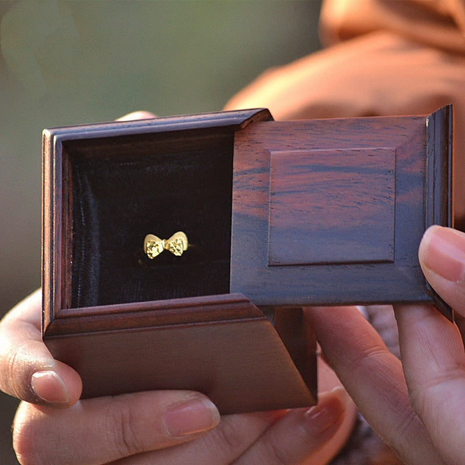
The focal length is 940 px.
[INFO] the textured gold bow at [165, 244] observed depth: 22.3 cm
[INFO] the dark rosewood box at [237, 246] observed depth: 19.6 cm
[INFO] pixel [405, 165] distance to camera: 19.3 cm
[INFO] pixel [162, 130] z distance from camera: 20.4 cm
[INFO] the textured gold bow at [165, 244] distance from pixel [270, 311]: 4.0 cm
